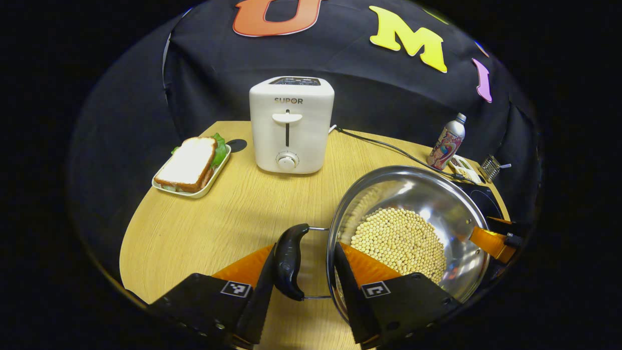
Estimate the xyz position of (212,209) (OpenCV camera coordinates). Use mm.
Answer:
(-141, 54, 193)

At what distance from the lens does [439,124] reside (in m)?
0.464

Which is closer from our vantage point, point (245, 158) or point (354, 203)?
point (354, 203)

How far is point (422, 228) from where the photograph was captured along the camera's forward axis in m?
0.190

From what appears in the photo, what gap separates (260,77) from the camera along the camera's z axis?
15.00 inches

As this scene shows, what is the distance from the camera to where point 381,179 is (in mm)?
196

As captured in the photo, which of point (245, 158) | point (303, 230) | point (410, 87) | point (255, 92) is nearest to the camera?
point (303, 230)

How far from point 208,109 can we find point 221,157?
1.100 feet

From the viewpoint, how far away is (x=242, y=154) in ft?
0.958

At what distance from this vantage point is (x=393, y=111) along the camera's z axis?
461mm

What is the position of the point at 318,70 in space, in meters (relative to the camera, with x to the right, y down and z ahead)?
(0.023, -0.353, 0.380)

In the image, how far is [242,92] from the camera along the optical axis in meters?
0.406

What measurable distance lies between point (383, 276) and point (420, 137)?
0.643 metres

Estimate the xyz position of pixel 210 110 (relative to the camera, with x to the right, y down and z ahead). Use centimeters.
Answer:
(-34.3, -25.3, 42.5)

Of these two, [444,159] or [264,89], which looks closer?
[264,89]

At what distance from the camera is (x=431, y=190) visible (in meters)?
0.201

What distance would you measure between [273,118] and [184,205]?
0.199 m

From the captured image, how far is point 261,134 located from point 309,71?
0.340 meters

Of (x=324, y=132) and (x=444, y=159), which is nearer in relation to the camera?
(x=324, y=132)

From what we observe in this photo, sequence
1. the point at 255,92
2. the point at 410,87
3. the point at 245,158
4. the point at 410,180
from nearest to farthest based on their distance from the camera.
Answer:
the point at 255,92 < the point at 410,180 < the point at 245,158 < the point at 410,87

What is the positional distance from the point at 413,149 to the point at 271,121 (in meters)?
0.406

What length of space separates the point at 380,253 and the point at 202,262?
22.1 cm

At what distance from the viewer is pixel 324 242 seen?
179mm
